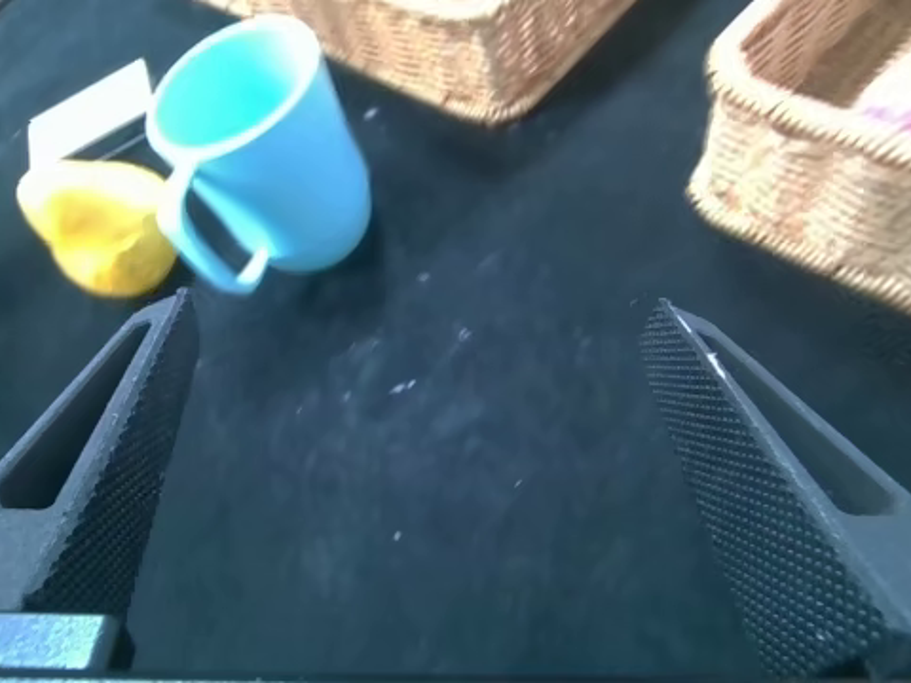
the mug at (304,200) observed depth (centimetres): 27.2
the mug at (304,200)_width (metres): 0.081
